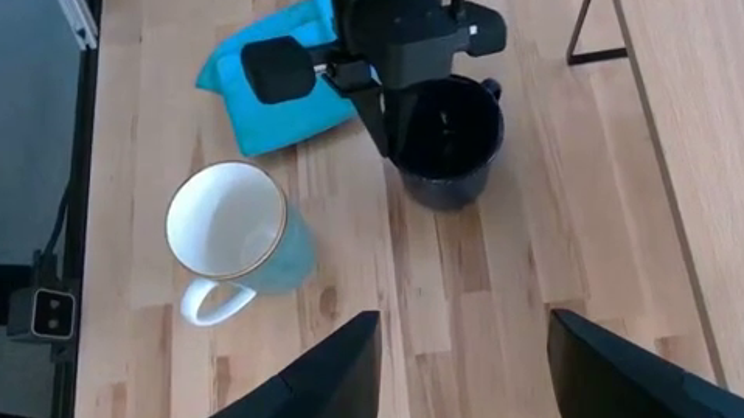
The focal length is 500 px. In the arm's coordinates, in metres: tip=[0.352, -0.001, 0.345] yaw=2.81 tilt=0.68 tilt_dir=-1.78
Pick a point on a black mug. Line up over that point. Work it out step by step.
Black mug: at (449, 145)
Spot straight below the gripper: (475, 389)
Error right in the image ≈ -0.017 m
Error up in the image ≈ 0.200 m
Image right, in the arm's axes = (cos(yaw), sin(yaw)) = (cos(2.81), sin(2.81)) = (-0.946, 0.326)
Image up, in the arm's axes = (-sin(yaw), cos(yaw)) = (-0.326, -0.946)
Move = error right × image right + error up × image up = -0.017 × (-0.946, 0.326) + 0.200 × (-0.326, -0.946) = (-0.049, -0.195) m
Target = tip + move = (0.352, -0.001) + (-0.049, -0.195) = (0.303, -0.196) m
Length of the move = √((-0.049)² + (-0.195)²) = 0.201 m
Lined up already (within 0.02 m)? 0.201 ≥ 0.02, so no
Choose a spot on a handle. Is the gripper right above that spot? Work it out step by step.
Handle: at (201, 288)
Spot straight below the gripper: (475, 389)
Error right in the image ≈ -0.211 m
Error up in the image ≈ 0.071 m
Image right, in the arm's axes = (cos(yaw), sin(yaw)) = (cos(2.81), sin(2.81)) = (-0.946, 0.326)
Image up, in the arm's axes = (-sin(yaw), cos(yaw)) = (-0.326, -0.946)
Move = error right × image right + error up × image up = -0.211 × (-0.946, 0.326) + 0.071 × (-0.326, -0.946) = (0.176, -0.136) m
Target = tip + move = (0.352, -0.001) + (0.176, -0.136) = (0.528, -0.137) m
Length of the move = √(0.176² + (-0.136)²) = 0.222 m
Lined up (within 0.02 m)? 0.222 ≥ 0.02, so no
